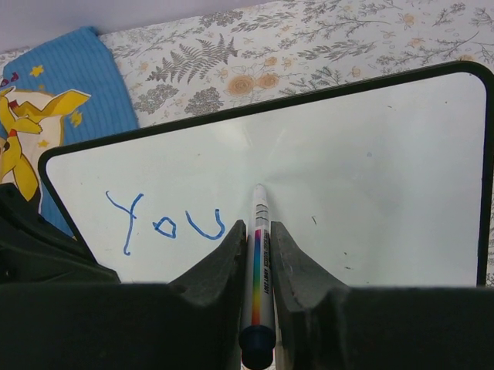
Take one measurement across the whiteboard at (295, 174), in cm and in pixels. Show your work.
Actual size: about 30.2 cm
Opposite edges: (42, 174), (491, 174)
Size in the image = 491 - 42 = 449 px
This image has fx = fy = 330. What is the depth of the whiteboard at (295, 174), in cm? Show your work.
Depth = focal length * actual size / size in the image = 330 * 30.2 / 449 = 22.2 cm
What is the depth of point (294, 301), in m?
0.064
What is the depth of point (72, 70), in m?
0.581
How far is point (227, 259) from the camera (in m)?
0.097
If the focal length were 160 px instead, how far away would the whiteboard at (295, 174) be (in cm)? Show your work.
Depth = focal length * actual size / size in the image = 160 * 30.2 / 449 = 10.8 cm
